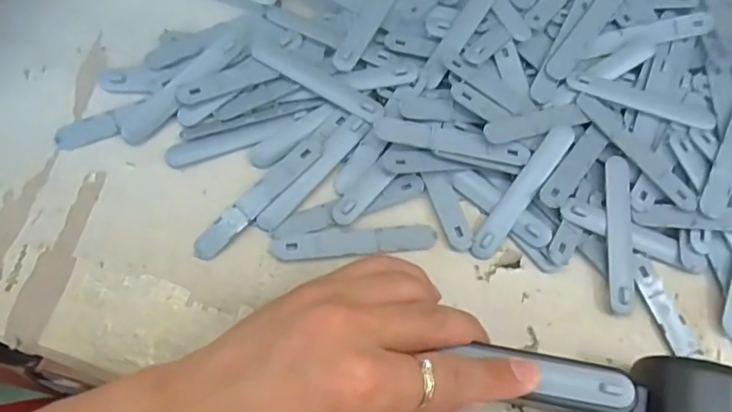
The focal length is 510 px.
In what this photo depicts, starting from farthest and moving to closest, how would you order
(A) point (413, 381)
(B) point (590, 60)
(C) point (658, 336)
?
(B) point (590, 60), (C) point (658, 336), (A) point (413, 381)

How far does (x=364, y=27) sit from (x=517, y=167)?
0.135 m

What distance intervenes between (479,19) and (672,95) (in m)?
0.136

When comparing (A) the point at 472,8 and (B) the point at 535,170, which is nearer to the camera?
(B) the point at 535,170

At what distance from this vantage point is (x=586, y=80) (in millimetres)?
328

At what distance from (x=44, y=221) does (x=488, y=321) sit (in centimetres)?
26.1

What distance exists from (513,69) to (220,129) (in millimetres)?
194

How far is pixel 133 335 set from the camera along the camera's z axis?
27.4 centimetres

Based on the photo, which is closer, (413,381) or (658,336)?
(413,381)

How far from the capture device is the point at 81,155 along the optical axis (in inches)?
12.03

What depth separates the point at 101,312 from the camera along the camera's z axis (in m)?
0.274

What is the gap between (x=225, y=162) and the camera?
0.314 metres

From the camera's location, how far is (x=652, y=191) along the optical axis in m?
0.311

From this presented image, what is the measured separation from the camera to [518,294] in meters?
0.297

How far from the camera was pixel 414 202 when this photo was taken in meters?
0.311

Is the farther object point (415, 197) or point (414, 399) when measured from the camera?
point (415, 197)

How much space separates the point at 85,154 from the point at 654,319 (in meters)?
0.350

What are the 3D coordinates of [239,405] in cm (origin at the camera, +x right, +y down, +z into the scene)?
(-5.1, 8.0, 20.4)

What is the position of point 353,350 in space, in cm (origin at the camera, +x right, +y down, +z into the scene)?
(-0.5, 5.6, 19.6)

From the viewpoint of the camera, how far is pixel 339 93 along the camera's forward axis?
32.2 centimetres

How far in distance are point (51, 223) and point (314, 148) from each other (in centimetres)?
15.7

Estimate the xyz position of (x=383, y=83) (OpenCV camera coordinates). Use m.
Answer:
(0.011, -0.079, 0.328)

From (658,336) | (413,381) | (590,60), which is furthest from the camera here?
(590,60)
